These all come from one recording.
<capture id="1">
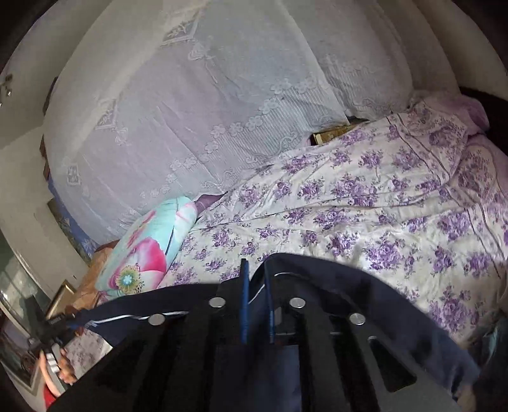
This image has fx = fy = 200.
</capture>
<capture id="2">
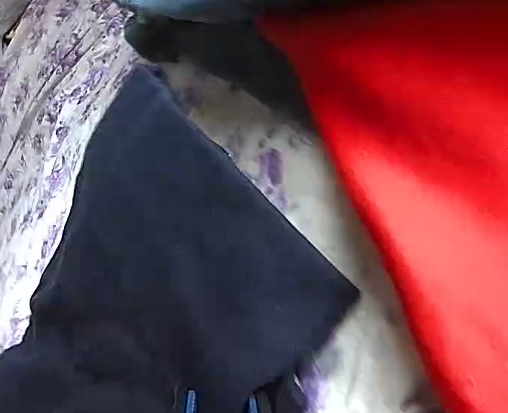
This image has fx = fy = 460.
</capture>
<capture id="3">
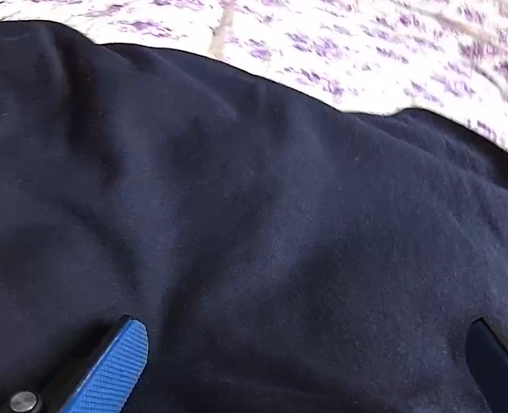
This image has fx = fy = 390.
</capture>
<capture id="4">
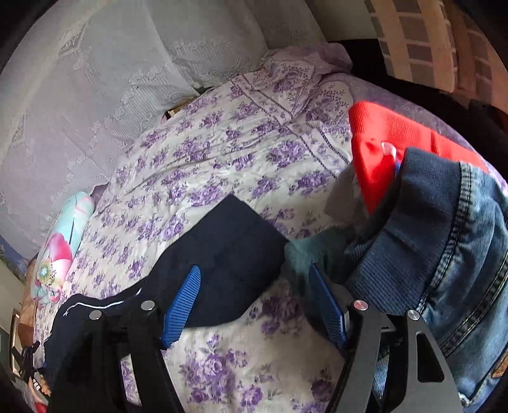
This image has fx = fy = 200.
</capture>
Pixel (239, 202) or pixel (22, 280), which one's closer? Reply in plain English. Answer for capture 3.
That's pixel (22, 280).
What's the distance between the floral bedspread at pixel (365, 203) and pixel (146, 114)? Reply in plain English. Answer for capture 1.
Just about 27.7 in.
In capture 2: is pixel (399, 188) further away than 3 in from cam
yep
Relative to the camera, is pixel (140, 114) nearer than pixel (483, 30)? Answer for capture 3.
yep
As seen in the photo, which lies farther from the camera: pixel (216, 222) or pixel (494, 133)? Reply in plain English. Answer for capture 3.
That's pixel (494, 133).
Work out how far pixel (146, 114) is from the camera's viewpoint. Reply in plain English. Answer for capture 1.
21.0 in.
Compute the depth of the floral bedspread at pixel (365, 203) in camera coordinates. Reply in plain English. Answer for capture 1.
Its depth is about 13.8 in.
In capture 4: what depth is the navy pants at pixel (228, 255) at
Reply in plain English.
About 8.7 in from the camera.
